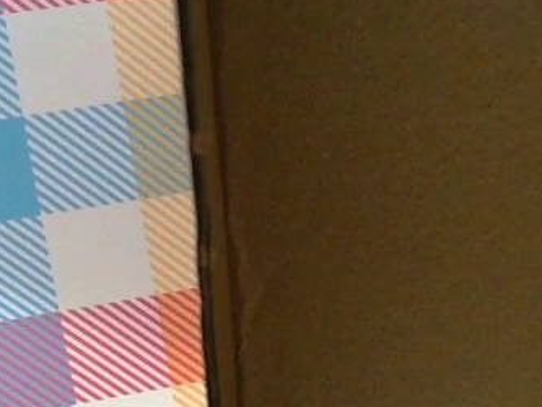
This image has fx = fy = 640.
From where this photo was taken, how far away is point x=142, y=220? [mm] Maybe 571 millimeters.
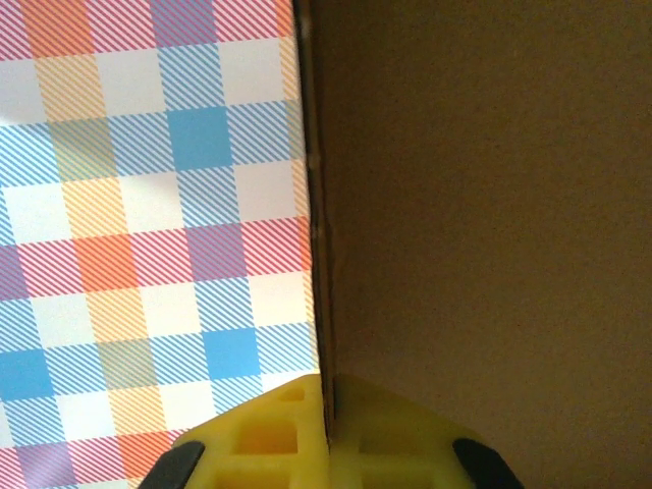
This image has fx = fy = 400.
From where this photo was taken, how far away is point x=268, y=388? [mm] Maybe 683 millimeters.
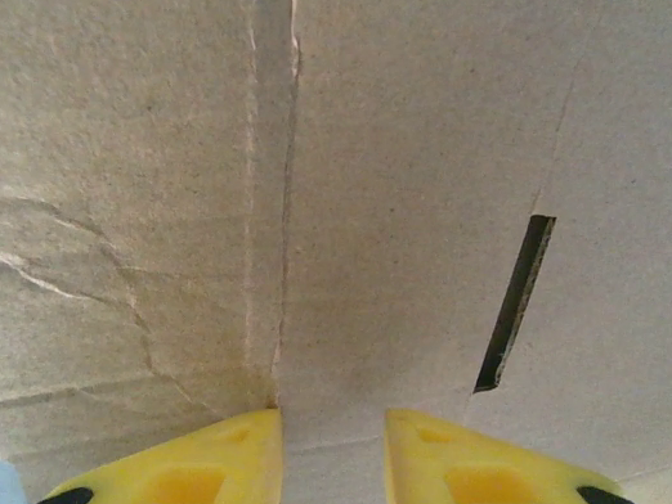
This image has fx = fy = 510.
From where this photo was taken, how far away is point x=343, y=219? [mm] Maybe 72 millimeters.
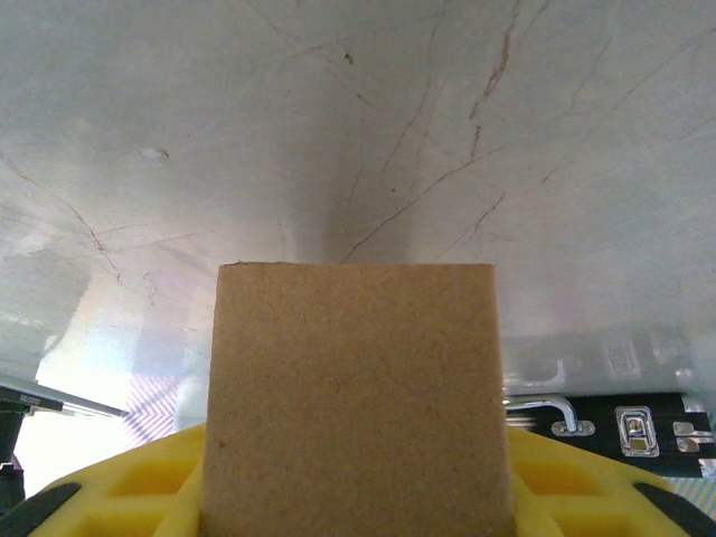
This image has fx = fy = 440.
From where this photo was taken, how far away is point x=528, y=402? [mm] Maybe 397 millimeters.
